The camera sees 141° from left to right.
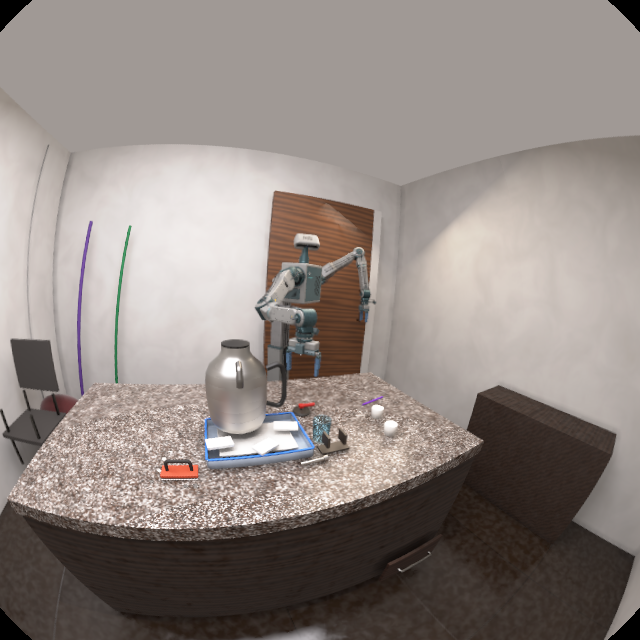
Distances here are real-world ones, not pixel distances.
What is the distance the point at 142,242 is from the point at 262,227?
1.151 m

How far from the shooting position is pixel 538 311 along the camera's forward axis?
4.657ft

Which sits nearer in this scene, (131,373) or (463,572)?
(463,572)

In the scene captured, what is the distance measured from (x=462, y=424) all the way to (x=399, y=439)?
157.8cm

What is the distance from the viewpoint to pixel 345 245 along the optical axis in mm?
2563

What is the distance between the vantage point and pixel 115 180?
1641 mm

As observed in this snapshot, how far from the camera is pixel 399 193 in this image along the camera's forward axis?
9.269 ft

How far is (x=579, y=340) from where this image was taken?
3.620ft

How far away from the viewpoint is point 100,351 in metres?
1.863

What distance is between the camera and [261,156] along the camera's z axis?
2.154 m

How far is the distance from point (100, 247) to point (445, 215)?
332.7 centimetres

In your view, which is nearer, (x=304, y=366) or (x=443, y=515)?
(x=443, y=515)

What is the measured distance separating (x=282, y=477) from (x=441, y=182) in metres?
2.799

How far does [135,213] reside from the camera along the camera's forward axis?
5.921ft

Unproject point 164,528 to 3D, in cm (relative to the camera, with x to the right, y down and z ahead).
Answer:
(-37.9, 50.8, 40.5)

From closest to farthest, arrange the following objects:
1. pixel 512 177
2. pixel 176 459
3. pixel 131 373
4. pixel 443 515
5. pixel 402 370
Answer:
pixel 176 459
pixel 443 515
pixel 512 177
pixel 131 373
pixel 402 370

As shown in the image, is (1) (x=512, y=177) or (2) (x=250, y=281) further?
(2) (x=250, y=281)

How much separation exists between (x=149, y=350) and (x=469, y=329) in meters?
2.944

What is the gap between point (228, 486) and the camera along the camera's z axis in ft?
2.009

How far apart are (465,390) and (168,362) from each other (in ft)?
9.129

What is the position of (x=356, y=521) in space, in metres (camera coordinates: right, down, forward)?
(0.117, 0.648, 0.653)

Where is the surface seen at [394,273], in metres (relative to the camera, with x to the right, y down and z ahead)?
(0.890, -0.556, 2.982)

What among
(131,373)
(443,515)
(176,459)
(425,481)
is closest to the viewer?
(176,459)
